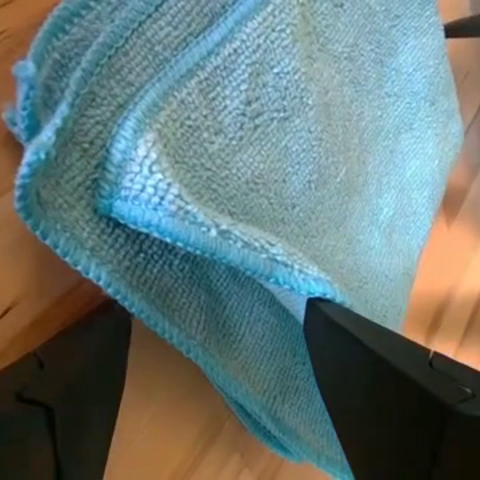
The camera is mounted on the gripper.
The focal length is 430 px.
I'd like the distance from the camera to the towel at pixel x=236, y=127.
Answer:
119 millimetres
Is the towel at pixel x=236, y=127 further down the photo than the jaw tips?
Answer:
no
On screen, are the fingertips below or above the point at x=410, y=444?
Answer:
above
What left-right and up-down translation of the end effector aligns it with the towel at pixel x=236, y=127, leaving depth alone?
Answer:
4 millimetres right and 45 millimetres up
